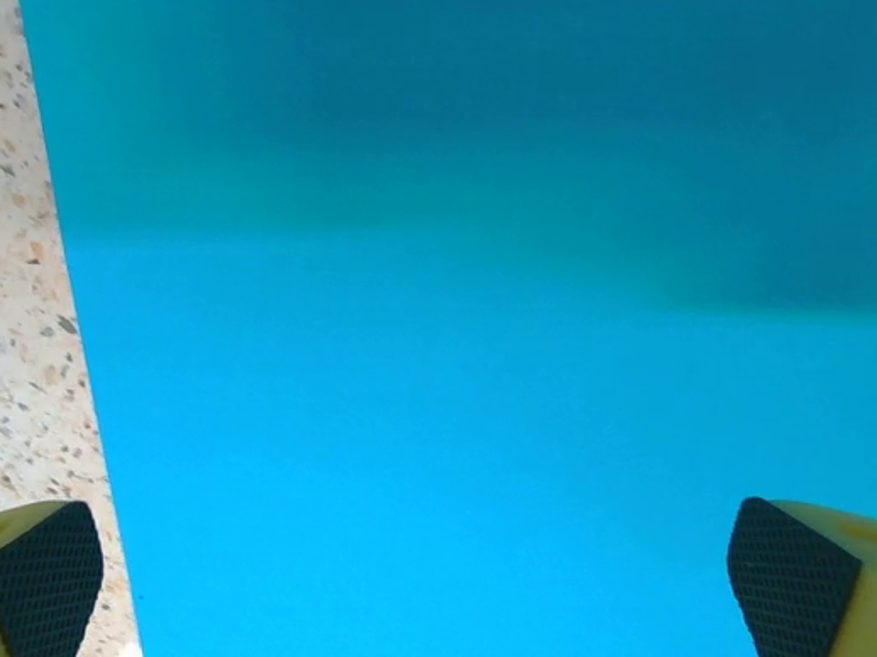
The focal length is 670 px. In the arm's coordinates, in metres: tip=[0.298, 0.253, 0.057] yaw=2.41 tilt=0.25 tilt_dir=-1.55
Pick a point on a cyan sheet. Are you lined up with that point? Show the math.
Cyan sheet: pixel (454, 300)
Going straight down, the gripper lands at: (453, 386)
Error right in the picture ~ 0.000 m
Error up in the picture ~ 0.019 m
Picture right, in the arm's axes = (cos(yaw), sin(yaw)) = (cos(2.41), sin(2.41)) = (-0.744, 0.668)
Picture up, in the arm's axes = (-sin(yaw), cos(yaw)) = (-0.668, -0.744)
Move = error right * picture right + error up * picture up = 0.000 * (-0.744, 0.668) + 0.019 * (-0.668, -0.744) = (-0.013, -0.014) m
New position = tip + move = (0.298, 0.253) + (-0.013, -0.014) = (0.285, 0.239) m
Length of the move = sqrt((-0.013)**2 + (-0.014)**2) = 0.019 m
Lined up (within 0.02 m)? 0.019 < 0.02, so yes
